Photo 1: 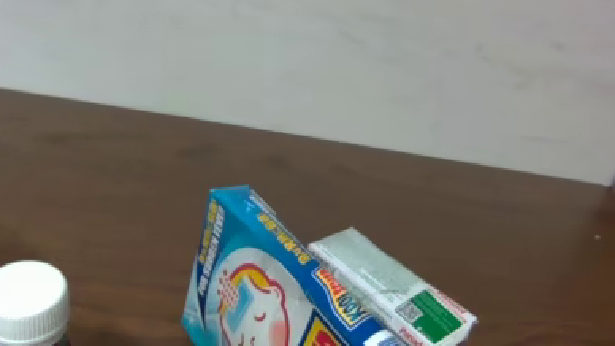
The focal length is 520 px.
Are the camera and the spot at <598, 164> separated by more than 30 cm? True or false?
True
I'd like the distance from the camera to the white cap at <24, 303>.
It's roughly 16.5 cm from the lens.
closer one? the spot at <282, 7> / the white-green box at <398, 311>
Looks like the white-green box at <398, 311>.
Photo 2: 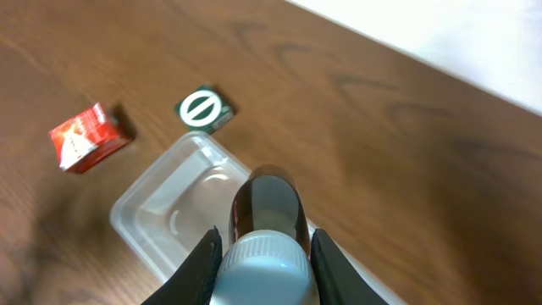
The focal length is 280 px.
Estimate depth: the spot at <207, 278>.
Its depth is about 6.8 cm.
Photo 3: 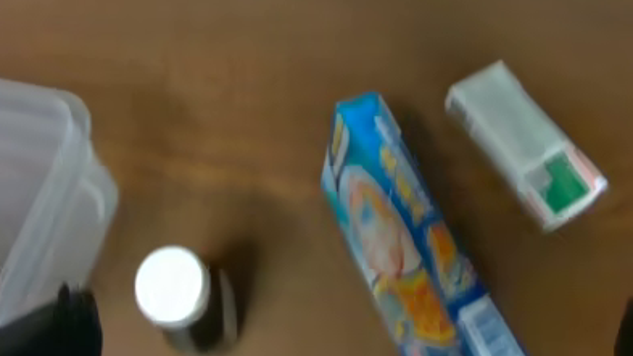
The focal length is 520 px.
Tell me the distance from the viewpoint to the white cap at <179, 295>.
23.5 cm, roughly.
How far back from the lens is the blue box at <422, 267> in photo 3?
Roughly 25.5 cm from the viewpoint.
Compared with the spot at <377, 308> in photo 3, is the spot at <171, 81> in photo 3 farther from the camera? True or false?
True
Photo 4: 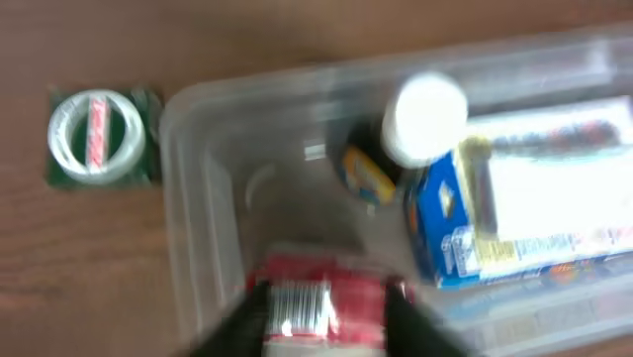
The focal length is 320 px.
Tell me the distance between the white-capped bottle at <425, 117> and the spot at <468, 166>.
10.3 cm
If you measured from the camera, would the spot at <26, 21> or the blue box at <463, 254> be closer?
The closer one is the blue box at <463, 254>.
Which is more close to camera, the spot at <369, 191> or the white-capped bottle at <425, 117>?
That would be the white-capped bottle at <425, 117>.
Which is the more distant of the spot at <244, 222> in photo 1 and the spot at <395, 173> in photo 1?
Probably the spot at <395, 173> in photo 1.
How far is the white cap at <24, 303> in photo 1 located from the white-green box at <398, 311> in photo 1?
Estimated: 24.2 cm.
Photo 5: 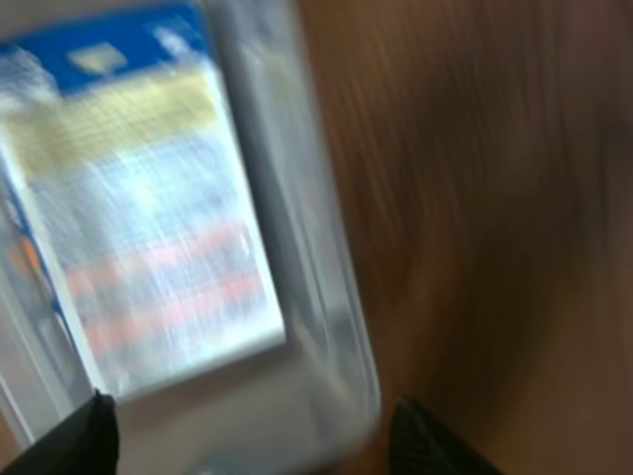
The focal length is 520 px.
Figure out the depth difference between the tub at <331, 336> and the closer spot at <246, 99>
Looks like 5.0 cm.
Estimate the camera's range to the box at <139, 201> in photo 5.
Depth: 22.8 cm.
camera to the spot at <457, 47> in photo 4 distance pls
It's 26.5 cm away.
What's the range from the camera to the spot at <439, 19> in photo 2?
About 35.9 cm from the camera.
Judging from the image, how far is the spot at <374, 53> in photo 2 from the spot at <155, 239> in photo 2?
Estimated: 42.2 cm.
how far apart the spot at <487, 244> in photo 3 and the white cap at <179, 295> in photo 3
Best guess: 21.6 cm.
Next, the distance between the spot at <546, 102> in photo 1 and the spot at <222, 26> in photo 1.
Approximately 40.0 cm.
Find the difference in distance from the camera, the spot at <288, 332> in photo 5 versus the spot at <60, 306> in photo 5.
About 8.1 cm further away.
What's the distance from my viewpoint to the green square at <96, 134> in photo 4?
Its depth is about 20.2 cm.
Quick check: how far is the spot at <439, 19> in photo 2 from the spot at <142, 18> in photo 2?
Just about 48.3 cm.
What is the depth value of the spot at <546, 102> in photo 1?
Roughly 65.7 cm.
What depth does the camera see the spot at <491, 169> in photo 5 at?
It's roughly 33.6 cm from the lens.
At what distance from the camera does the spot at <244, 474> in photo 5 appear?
Its depth is about 31.6 cm.
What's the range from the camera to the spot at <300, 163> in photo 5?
That's 28.8 cm.
